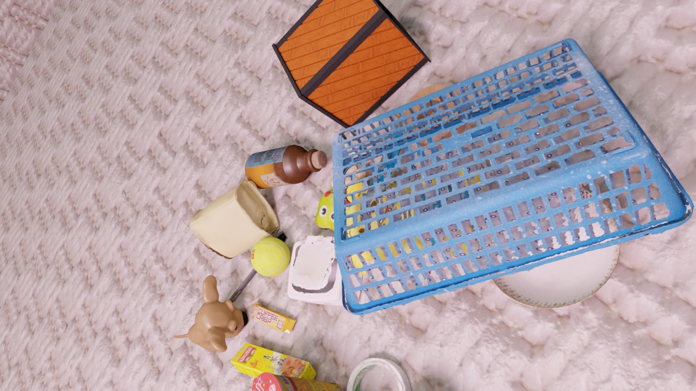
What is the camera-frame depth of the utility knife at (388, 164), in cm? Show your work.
Edges: (383, 127), (385, 192)
True size parallel to the image plane ≈ 9.5 cm
Size in the image = √((385 − 383)² + (192 − 127)²) = 65 px
Focal length ≈ 500 px
Distance from the camera = focal length × true size ÷ size in the image = 500 × 9.5 ÷ 65 = 73.1 cm
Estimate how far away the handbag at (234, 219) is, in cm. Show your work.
Edges: (202, 243), (267, 200)
True size parallel to the image plane ≈ 13.8 cm
Size in the image = √((267 − 202)² + (243 − 200)²) = 78 px
Distance from the camera = focal length × true size ÷ size in the image = 500 × 13.8 ÷ 78 = 88.5 cm
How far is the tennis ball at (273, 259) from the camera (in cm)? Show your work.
Edges: (250, 257), (291, 257)
True size parallel to the image plane ≈ 6.8 cm
Size in the image = 291 − 250 = 41 px
Distance from the camera = focal length × true size ÷ size in the image = 500 × 6.8 ÷ 41 = 82.9 cm
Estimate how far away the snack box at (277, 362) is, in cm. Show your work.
Edges: (234, 355), (314, 379)
True size parallel to the image plane ≈ 12.9 cm
Size in the image = √((314 − 234)² + (379 − 355)²) = 84 px
Distance from the camera = focal length × true size ÷ size in the image = 500 × 12.9 ÷ 84 = 76.8 cm
